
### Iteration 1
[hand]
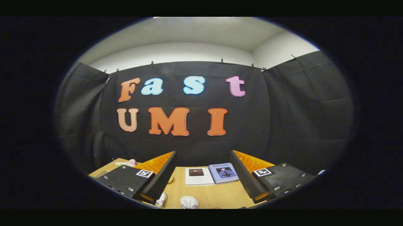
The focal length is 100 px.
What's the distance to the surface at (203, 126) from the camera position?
Around 73.1 cm.
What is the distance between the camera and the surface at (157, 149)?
Around 69.8 cm.
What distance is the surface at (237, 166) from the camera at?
Around 10.3 cm.
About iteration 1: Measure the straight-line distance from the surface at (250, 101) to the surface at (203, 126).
Around 46.6 cm.

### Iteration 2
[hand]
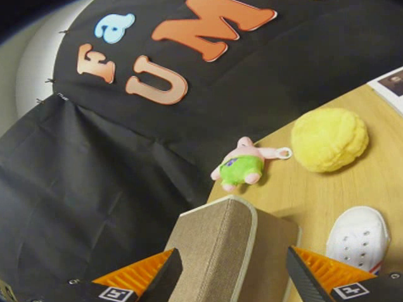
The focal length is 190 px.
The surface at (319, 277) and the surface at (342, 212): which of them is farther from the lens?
The surface at (342, 212).
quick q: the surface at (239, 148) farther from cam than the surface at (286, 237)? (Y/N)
Y.
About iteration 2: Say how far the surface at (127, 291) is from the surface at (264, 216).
Around 24.5 cm.

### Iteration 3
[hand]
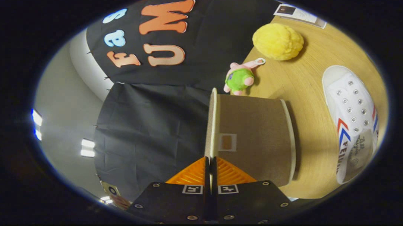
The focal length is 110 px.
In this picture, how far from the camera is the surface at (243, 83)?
Around 41.8 cm.
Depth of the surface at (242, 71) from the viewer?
Around 40.9 cm.
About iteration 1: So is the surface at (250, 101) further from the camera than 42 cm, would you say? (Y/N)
Y.

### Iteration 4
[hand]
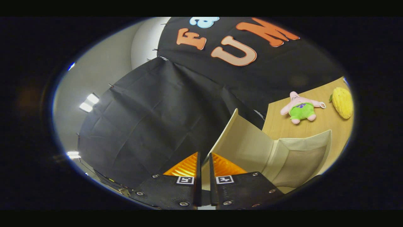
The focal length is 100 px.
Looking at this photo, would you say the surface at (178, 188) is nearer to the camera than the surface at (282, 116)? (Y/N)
Y.

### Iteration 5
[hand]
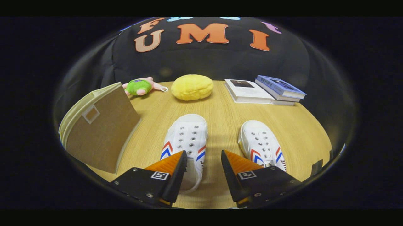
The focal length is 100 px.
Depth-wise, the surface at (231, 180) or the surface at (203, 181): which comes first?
The surface at (231, 180).
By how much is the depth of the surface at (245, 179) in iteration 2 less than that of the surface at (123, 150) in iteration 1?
13.7 cm.
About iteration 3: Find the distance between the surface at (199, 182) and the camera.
Around 8.8 cm.
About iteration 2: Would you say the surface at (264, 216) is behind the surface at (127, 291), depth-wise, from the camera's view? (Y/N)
Y.
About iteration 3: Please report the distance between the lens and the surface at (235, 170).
Around 10.3 cm.
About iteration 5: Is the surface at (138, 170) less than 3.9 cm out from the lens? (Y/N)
N.
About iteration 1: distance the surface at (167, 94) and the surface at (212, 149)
Around 57.3 cm.
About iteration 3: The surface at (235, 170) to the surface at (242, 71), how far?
Around 40.2 cm.
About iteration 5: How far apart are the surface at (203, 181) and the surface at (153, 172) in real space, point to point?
Around 10.6 cm.
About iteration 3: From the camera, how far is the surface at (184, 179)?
Around 9.2 cm.
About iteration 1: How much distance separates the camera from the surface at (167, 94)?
Around 71.0 cm.
